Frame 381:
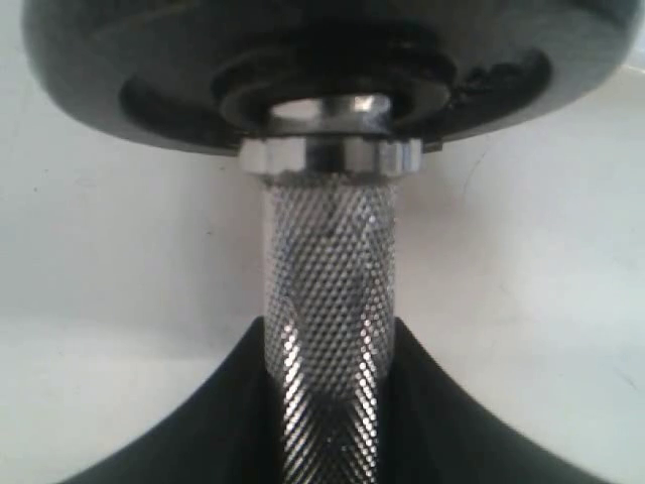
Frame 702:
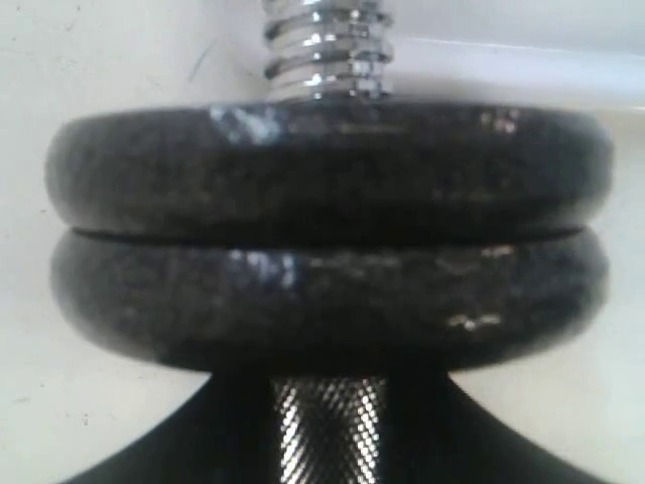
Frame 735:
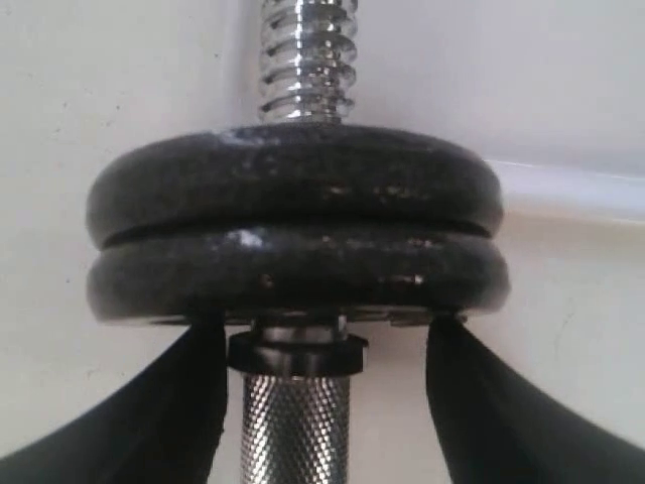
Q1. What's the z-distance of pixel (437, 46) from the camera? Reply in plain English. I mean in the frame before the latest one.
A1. I'd say 14.8 cm.

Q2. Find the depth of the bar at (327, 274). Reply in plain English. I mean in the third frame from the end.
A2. 8.1 cm.

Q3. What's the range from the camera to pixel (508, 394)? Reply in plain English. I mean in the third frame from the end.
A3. Close to 15.8 cm.

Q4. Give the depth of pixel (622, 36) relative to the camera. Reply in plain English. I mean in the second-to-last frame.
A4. The camera is 14.3 cm from pixel (622, 36).

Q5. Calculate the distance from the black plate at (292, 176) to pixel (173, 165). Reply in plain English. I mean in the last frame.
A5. It's about 2.2 cm.

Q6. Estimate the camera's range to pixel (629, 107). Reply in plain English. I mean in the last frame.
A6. Pixel (629, 107) sits about 16.4 cm away.

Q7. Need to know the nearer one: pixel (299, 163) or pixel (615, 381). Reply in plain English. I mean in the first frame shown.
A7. Pixel (299, 163) is nearer.

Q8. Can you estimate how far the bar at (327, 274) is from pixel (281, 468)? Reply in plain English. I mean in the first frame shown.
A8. I get 3.6 cm.

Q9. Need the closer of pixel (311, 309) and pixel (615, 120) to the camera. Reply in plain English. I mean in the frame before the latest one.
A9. Looks like pixel (311, 309).

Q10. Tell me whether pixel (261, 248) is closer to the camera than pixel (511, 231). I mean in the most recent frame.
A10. Yes

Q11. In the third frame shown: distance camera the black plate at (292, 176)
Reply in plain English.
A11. 8.0 cm from the camera.

